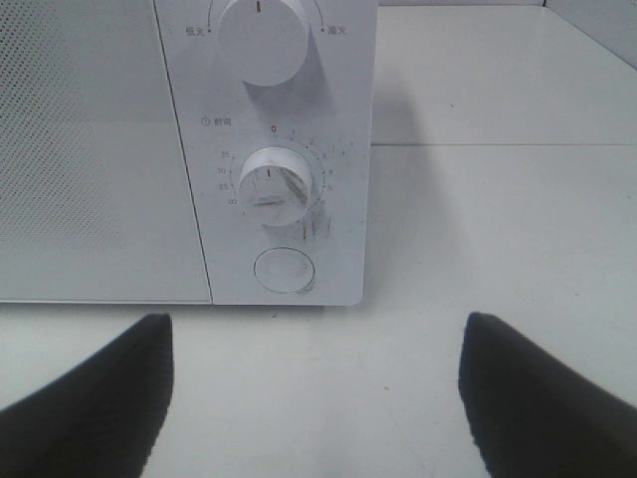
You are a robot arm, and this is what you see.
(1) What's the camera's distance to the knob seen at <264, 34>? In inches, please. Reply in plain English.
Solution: The knob seen at <264, 34> has a depth from the camera of 8 inches.
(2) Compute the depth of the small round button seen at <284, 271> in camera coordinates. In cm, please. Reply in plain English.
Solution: The distance from the camera to the small round button seen at <284, 271> is 29 centimeters.
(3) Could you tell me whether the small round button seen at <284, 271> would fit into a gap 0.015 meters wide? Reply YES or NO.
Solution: NO.
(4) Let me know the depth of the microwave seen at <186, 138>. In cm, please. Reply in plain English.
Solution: In this image, the depth of the microwave seen at <186, 138> is roughly 25 centimeters.
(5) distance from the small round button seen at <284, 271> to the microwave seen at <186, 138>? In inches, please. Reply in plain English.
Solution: As the crow flies, the small round button seen at <284, 271> to the microwave seen at <186, 138> is 4 inches.
